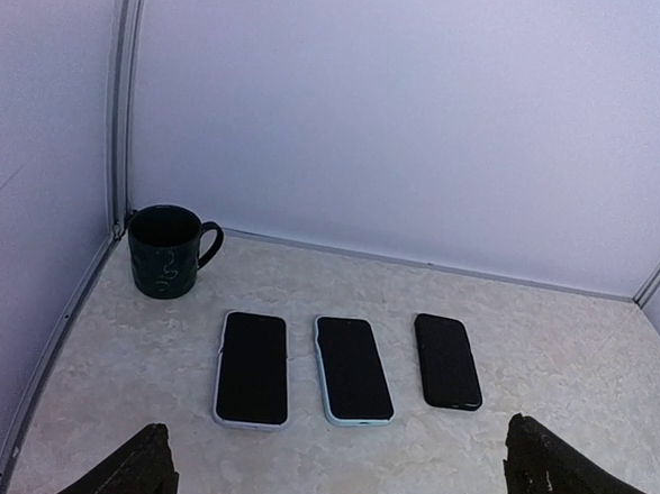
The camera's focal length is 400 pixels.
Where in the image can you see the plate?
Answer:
Plate not found
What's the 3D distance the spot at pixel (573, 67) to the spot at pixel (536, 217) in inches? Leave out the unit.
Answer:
10.8
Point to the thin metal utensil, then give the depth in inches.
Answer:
Not found
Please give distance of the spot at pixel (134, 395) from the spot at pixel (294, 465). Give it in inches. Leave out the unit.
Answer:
6.7
